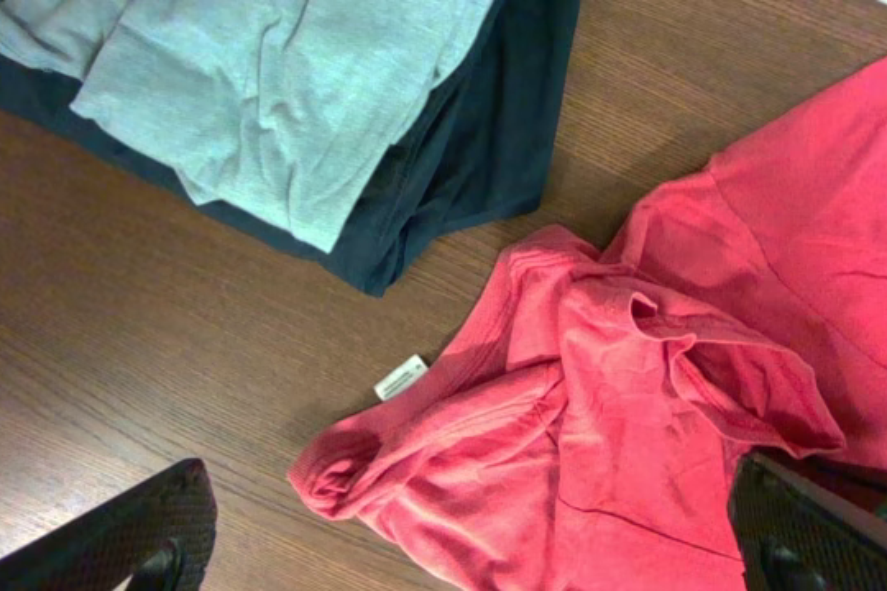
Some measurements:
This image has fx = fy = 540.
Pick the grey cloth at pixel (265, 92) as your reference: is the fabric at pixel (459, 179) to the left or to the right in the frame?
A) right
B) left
A) right
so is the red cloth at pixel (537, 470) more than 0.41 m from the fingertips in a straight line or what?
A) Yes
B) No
B) No
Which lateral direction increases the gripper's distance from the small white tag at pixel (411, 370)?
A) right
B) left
A) right
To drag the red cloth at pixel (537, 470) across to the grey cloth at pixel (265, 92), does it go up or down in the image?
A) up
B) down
A) up
